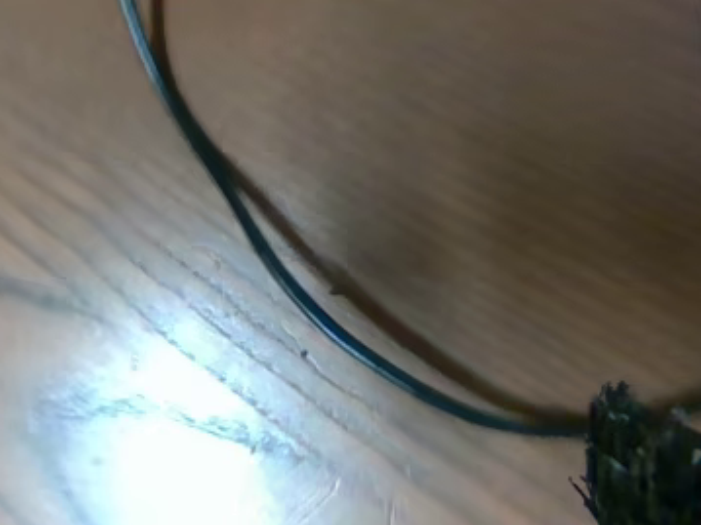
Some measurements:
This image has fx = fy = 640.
Does the surface at (362,125) lie beyond 10 in of the camera?
(A) No
(B) Yes
A
If I'm looking through this camera, how far away is the surface at (338,233)?
(A) 7.3 in
(B) 12.0 in
A
The surface at (116,221): less than 4.7 in from camera?
(A) No
(B) Yes
A
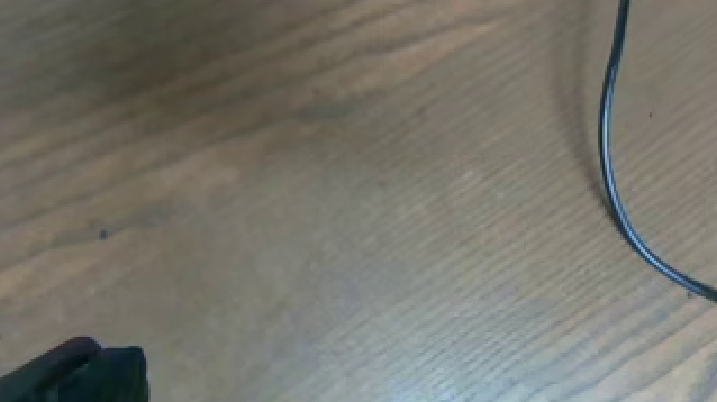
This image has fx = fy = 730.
Does the surface at (293,43) lie beyond 30 in of the camera?
(A) No
(B) Yes
A
If I'm looking through this camera, how far away is the surface at (495,263)?
(A) 12.6 in
(B) 6.1 in
A
The surface at (513,400): less than 30 in from camera?
(A) Yes
(B) No
A
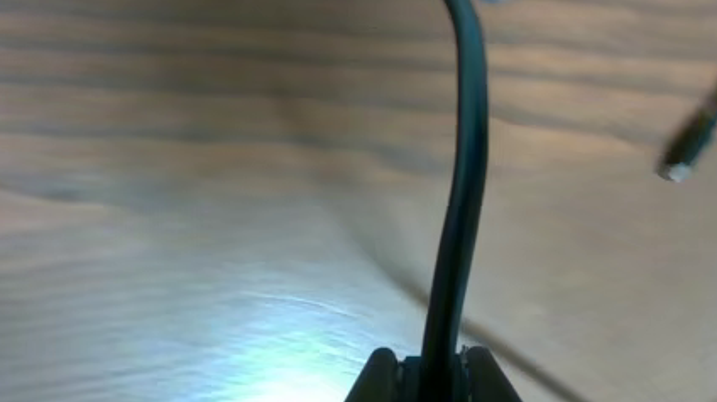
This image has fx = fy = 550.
Does the surface at (629,201) lie beyond 4 in of the camera?
(A) Yes
(B) No
A
If I'm looking through this camera, how far away is the surface at (168,343)?
(A) 3.8 in
(B) 12.5 in
(C) 6.9 in
C
The surface at (71,206): less than 10 in from camera?
(A) No
(B) Yes
B
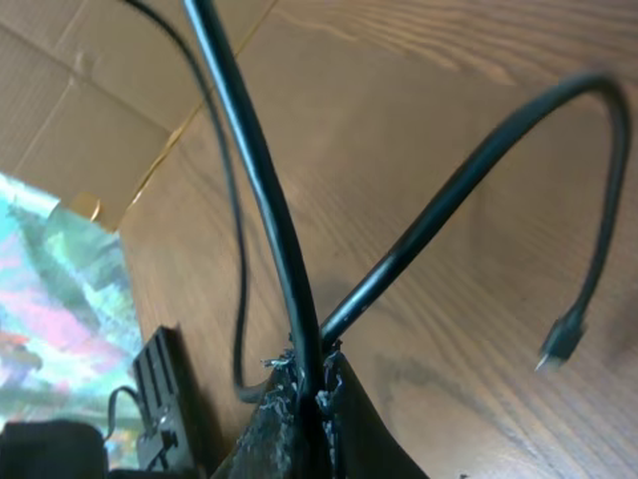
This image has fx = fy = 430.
Does the surface at (566,121) lie beyond 20 in of the camera?
(A) Yes
(B) No
B
If I'm looking through this camera, how far away is the surface at (273,296)?
(A) 16.2 in
(B) 10.5 in
A
The surface at (136,147): less than 69 in from camera?
(A) No
(B) Yes
B
